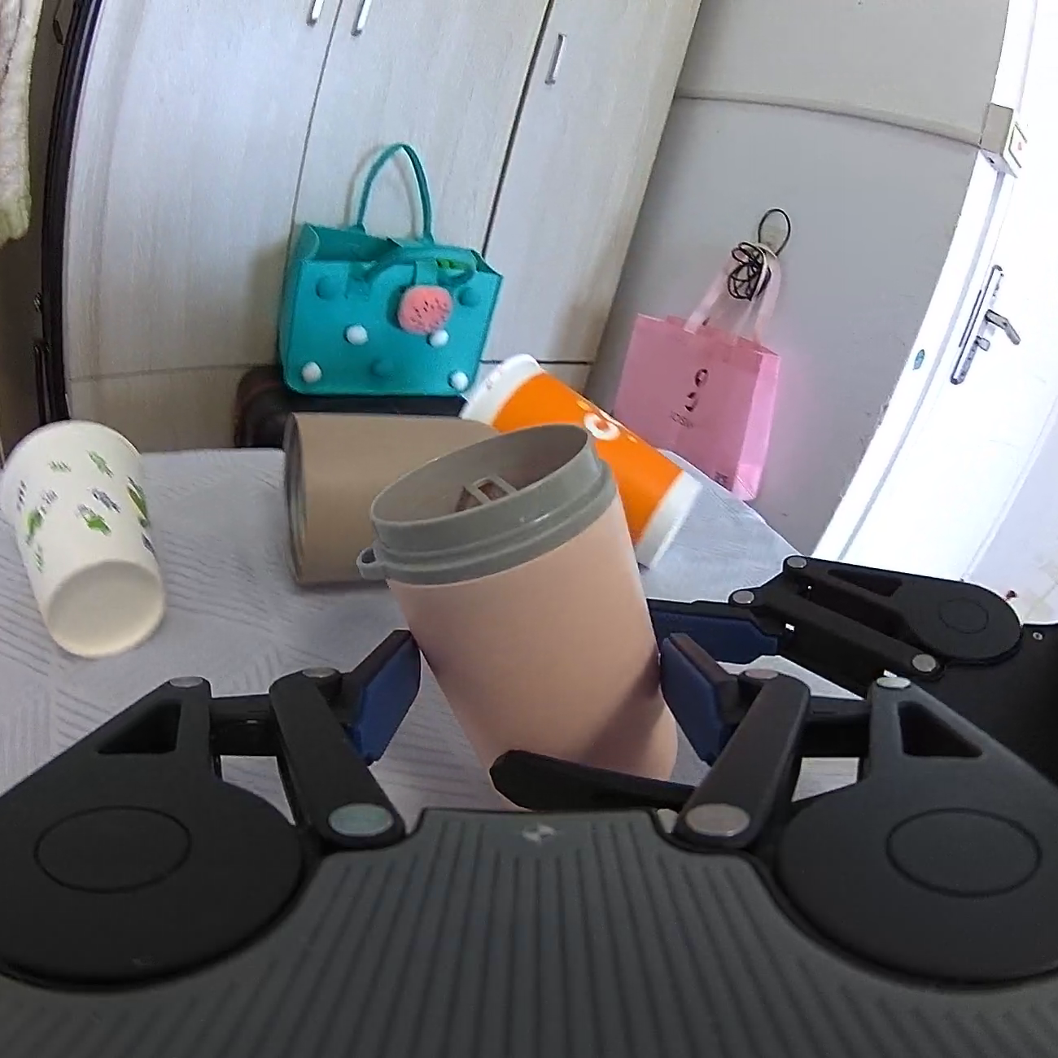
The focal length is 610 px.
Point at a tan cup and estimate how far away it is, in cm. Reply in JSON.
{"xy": [502, 553], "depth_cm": 12.3}
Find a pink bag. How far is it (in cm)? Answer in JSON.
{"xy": [697, 391], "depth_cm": 100.3}
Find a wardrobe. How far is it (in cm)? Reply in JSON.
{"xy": [212, 126], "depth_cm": 63.2}
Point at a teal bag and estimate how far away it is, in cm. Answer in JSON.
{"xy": [375, 317], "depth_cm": 75.4}
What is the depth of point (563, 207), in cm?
104.1
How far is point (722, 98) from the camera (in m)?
0.96
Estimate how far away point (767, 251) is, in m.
0.90
